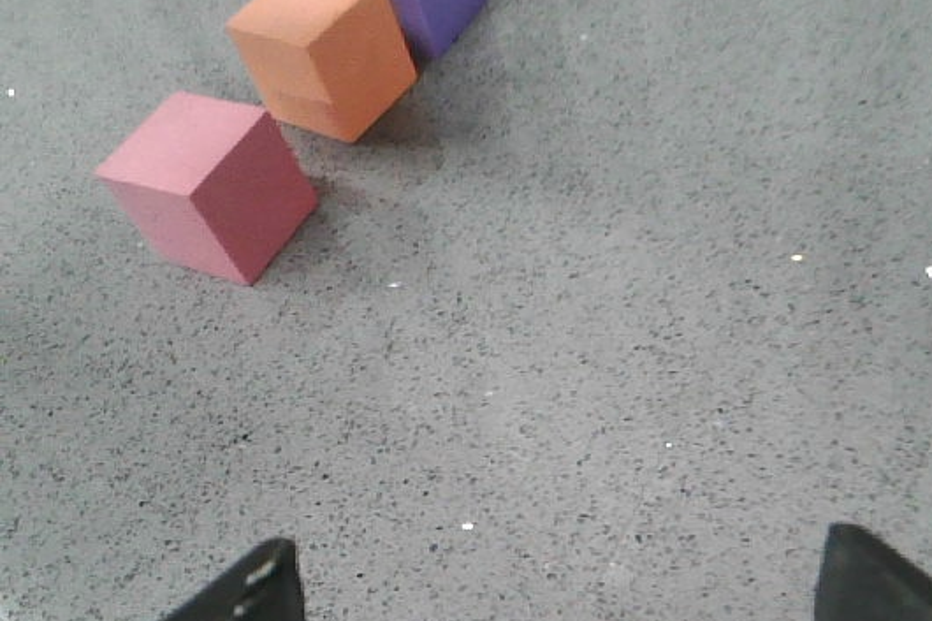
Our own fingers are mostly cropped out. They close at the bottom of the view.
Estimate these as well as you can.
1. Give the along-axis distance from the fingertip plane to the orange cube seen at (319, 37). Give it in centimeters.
35.6cm more.
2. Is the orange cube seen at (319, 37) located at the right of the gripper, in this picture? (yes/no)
No.
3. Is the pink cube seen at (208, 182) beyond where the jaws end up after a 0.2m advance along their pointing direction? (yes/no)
Yes.
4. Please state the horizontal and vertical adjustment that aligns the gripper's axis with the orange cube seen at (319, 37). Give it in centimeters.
Move the gripper 12.2cm left and 6.9cm up.
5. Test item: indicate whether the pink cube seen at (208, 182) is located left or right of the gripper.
Looks like left.
